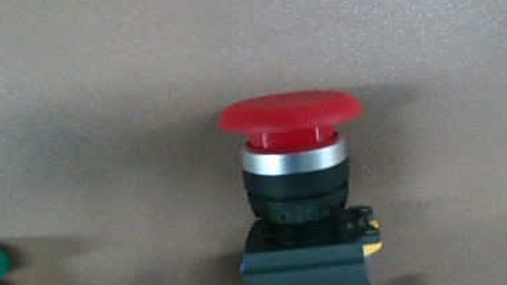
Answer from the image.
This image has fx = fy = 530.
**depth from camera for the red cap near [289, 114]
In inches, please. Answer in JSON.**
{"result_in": 5.7}

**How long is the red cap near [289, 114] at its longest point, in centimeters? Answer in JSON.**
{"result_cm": 3.9}

